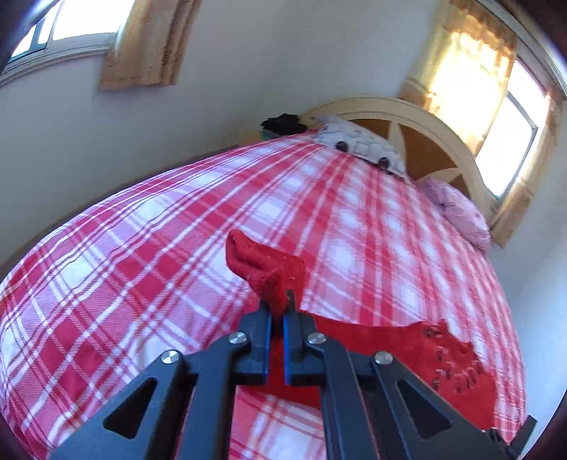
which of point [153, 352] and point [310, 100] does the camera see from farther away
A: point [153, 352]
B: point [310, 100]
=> B
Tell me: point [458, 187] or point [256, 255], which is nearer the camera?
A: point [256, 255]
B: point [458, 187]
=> A
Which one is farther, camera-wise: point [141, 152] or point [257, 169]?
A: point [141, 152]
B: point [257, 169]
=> A
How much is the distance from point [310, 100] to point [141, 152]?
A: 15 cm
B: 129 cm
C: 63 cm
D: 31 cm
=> B
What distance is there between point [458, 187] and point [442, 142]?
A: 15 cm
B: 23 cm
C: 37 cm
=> C
